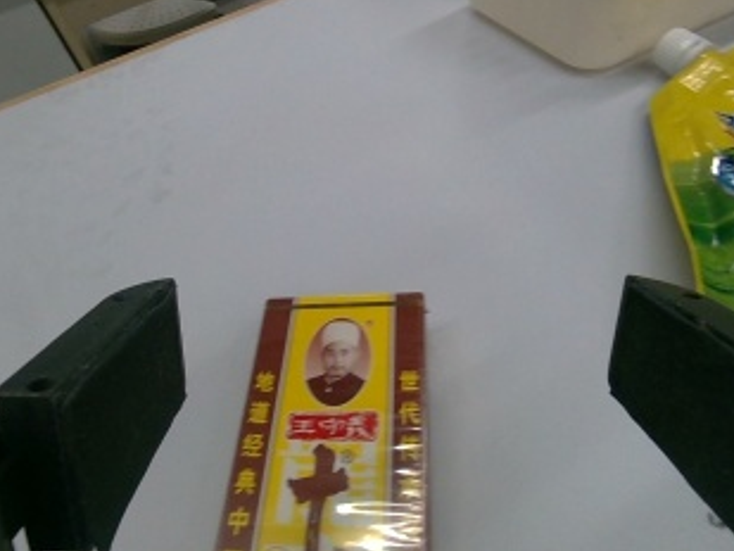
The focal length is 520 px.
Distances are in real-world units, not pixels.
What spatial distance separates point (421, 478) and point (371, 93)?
0.237 metres

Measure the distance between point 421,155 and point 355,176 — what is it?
0.037m

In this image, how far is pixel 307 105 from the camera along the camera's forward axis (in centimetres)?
31.3

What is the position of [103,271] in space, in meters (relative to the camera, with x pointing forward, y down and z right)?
(0.246, -0.002, -0.130)

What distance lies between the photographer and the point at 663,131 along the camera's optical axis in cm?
23.8

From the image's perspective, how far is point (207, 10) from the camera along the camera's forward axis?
5.524 feet

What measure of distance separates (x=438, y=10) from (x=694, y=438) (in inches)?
14.08

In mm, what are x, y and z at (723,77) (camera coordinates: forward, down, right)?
(253, -95, 170)

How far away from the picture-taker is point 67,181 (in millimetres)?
298

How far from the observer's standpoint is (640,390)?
9.0 centimetres

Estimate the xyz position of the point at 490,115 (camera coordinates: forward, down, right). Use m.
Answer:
(0.283, -0.087, 0.067)

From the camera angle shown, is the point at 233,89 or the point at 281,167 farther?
the point at 233,89

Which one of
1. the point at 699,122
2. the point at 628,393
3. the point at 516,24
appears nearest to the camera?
the point at 628,393

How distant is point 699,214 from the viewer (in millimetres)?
195

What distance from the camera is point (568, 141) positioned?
10.29 inches

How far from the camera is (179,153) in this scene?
0.983 feet

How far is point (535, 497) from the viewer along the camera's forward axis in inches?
6.27

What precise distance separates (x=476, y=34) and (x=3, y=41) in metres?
1.227

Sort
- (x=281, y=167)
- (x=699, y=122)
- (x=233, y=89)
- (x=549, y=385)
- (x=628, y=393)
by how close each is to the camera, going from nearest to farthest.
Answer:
(x=628, y=393)
(x=549, y=385)
(x=699, y=122)
(x=281, y=167)
(x=233, y=89)

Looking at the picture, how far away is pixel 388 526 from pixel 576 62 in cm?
26.2

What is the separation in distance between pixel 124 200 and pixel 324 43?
180mm

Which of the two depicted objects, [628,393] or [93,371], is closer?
[93,371]

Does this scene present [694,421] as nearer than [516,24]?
Yes
